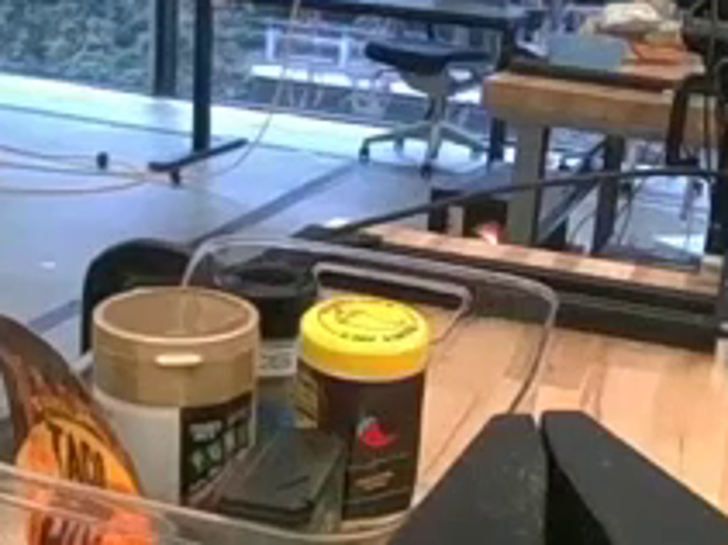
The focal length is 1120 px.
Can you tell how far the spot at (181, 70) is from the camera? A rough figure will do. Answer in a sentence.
Its depth is about 5.1 m.
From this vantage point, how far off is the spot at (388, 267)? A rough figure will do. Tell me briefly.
0.8 m from the camera.
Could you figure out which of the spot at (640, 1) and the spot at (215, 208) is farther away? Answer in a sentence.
I think the spot at (215, 208).
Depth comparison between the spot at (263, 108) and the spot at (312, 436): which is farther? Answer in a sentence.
The more distant is the spot at (263, 108).
